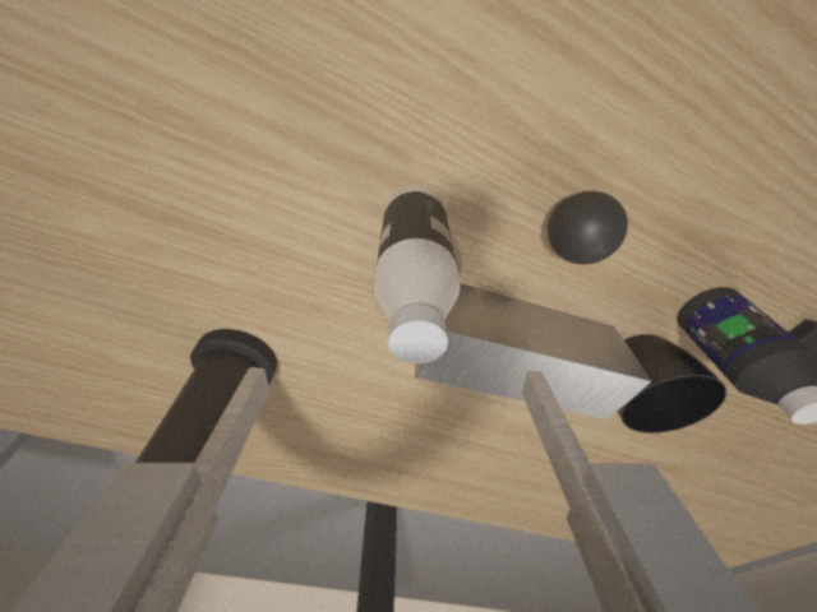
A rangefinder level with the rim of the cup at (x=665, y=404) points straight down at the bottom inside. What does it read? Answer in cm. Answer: 6.6
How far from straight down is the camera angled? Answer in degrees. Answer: 39
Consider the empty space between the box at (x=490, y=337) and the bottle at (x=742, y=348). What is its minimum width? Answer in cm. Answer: 6.2
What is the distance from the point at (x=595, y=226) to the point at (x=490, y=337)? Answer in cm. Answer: 11.2
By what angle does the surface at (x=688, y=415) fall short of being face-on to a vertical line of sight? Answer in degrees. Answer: 87
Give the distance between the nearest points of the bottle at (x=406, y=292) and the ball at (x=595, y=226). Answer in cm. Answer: 7.9
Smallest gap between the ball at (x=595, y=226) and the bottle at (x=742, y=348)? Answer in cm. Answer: 14.2
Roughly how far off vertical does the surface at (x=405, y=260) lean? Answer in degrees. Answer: 23
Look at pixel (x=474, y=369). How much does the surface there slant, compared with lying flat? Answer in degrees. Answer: 0
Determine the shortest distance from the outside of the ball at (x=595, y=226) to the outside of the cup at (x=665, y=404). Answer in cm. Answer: 13.6
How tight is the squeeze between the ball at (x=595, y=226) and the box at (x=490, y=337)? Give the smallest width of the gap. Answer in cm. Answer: 6.7
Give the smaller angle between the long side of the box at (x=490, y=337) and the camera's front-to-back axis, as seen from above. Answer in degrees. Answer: 72
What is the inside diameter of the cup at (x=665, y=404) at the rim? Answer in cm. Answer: 9.3
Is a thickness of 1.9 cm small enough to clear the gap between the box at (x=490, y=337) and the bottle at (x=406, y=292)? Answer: yes
